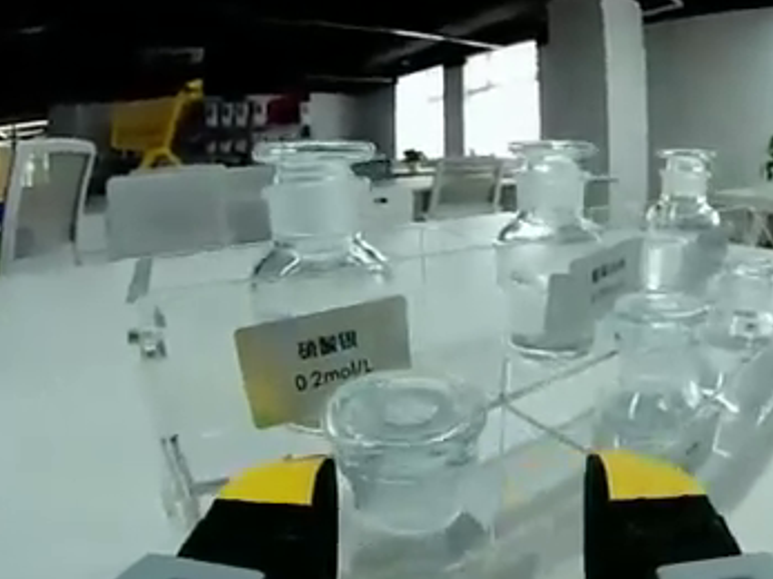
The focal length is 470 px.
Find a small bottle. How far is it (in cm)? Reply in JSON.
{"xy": [549, 232], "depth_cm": 19.2}
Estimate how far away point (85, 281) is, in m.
0.554
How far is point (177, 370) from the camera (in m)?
0.105
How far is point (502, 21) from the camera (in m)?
5.114
